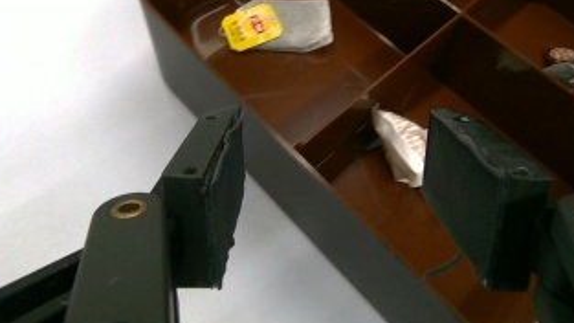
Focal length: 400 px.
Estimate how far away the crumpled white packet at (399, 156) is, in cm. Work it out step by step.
Physical size ≈ 3.1 cm
Edge pixels: (399, 116), (399, 182)
Apparent size = 182 − 116 = 66 px
Distance = focal length × physical size / apparent size = 400 × 3.1 / 66 = 18.8 cm
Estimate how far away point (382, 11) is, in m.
0.239
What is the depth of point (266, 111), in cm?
21.3
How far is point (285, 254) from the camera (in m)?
0.183
